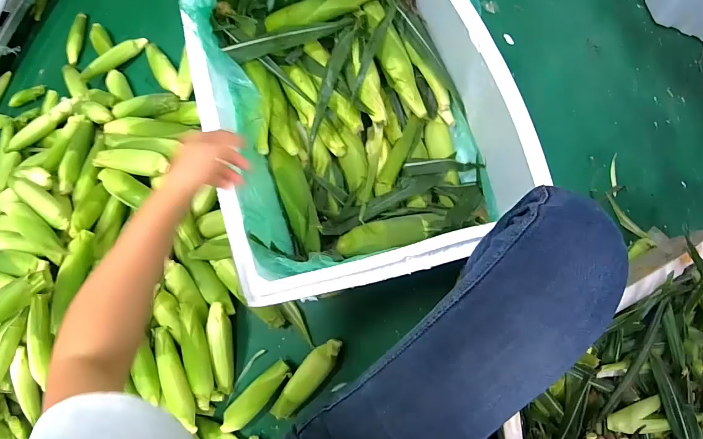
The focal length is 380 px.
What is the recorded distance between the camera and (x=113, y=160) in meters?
0.728

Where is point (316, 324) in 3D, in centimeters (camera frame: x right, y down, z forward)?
(-7.1, 22.5, 79.4)

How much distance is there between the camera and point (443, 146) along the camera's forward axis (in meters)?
0.723

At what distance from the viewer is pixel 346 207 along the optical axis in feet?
2.350

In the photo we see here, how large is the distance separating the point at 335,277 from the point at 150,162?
0.499 metres

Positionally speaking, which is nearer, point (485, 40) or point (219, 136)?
point (219, 136)

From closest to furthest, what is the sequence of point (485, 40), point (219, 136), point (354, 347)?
1. point (219, 136)
2. point (485, 40)
3. point (354, 347)

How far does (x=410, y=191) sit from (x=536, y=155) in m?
0.285

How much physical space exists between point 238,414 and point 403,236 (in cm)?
52.9

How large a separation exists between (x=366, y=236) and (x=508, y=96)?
0.349 m

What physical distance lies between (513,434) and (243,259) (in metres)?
0.425

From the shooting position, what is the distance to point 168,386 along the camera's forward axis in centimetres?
66.7

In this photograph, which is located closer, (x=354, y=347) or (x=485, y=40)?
(x=485, y=40)

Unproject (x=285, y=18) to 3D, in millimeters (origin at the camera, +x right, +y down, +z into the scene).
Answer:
(-108, -402, 669)

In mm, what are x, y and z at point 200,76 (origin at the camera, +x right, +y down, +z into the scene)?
(-228, -235, 542)

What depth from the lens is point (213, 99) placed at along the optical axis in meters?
0.537

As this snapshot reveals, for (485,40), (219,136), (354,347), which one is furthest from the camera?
(354,347)

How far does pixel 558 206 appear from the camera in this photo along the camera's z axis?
27.8cm

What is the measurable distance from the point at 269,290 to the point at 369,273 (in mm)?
135

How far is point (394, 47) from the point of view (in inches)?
26.76

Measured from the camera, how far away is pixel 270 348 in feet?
2.604

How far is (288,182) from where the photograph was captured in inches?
26.84
